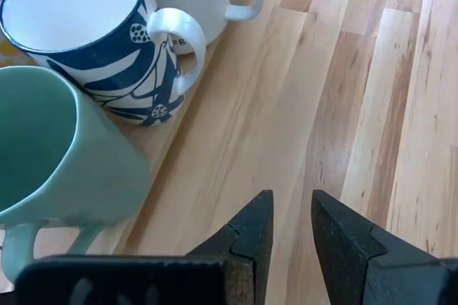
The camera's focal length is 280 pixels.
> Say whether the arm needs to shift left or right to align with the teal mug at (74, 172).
left
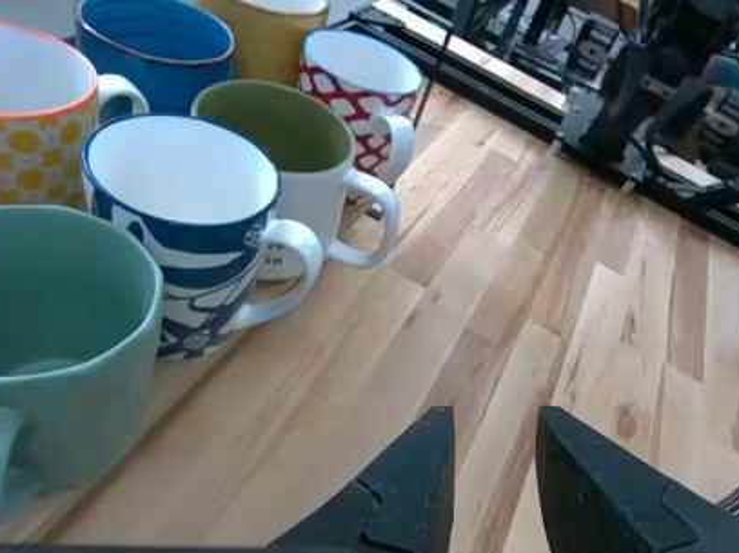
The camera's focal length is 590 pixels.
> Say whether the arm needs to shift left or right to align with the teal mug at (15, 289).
left
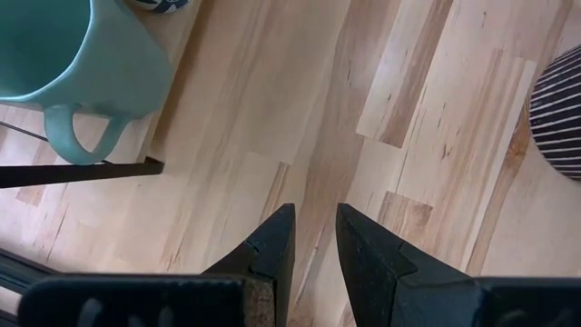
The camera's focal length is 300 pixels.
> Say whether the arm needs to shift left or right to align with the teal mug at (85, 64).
left
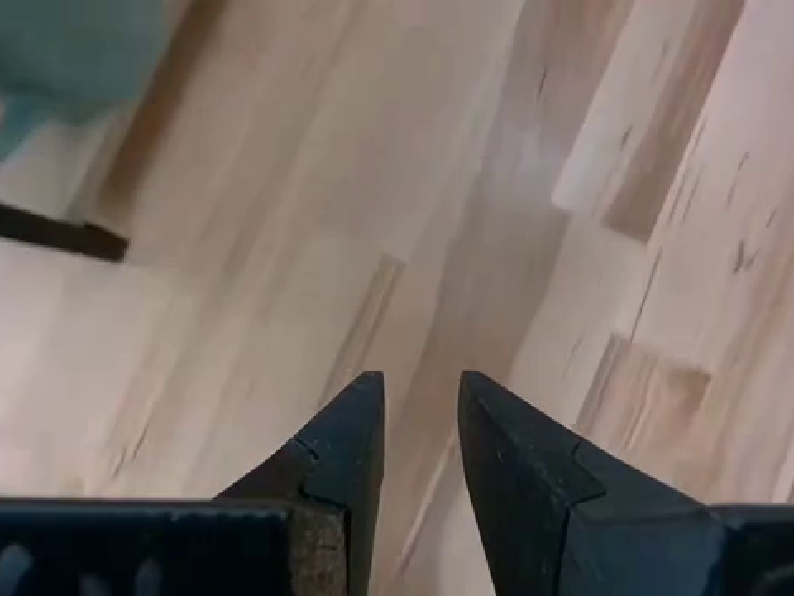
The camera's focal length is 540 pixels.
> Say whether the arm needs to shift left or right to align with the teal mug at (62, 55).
left
